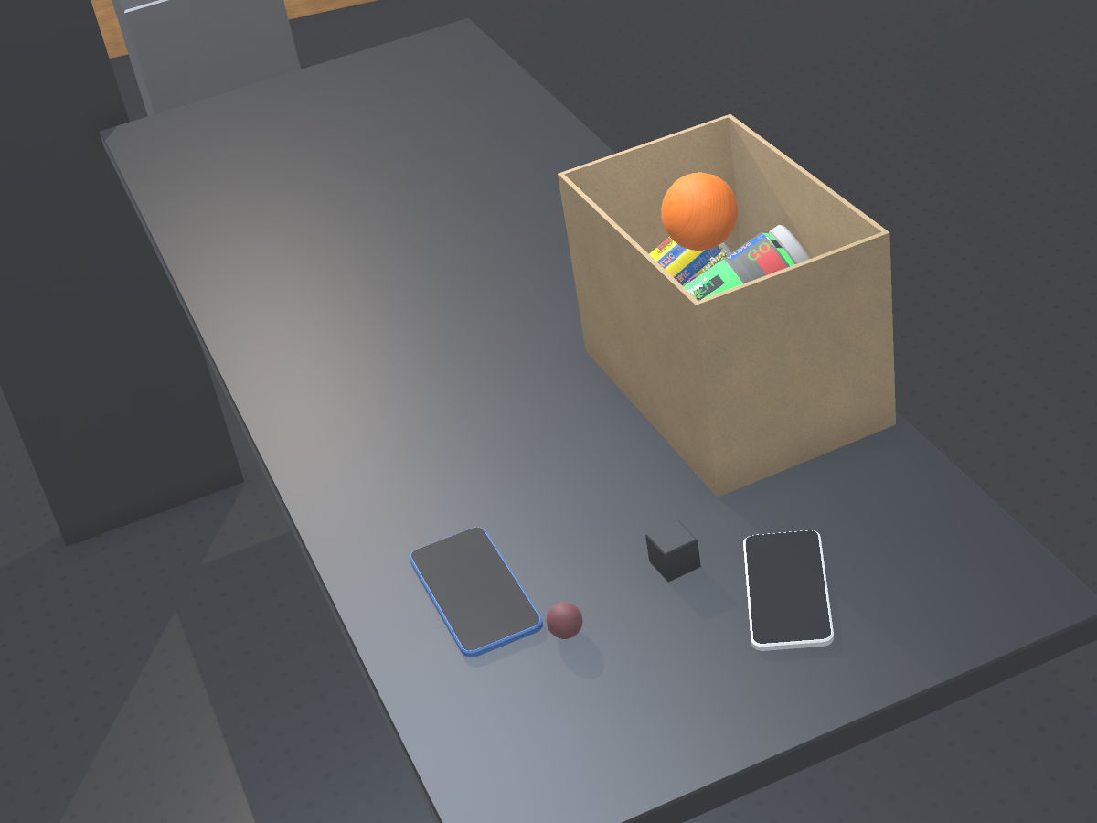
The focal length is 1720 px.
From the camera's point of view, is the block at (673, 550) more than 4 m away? No.
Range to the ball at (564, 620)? Somewhere near 1.50 m.
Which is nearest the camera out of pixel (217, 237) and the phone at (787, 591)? The phone at (787, 591) is closer.
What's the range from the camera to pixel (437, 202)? Close to 2.19 m.
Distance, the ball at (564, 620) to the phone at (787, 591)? About 0.20 m, straight-line.
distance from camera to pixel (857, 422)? The depth is 1.67 m.
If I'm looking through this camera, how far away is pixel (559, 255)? It's about 2.04 m away.
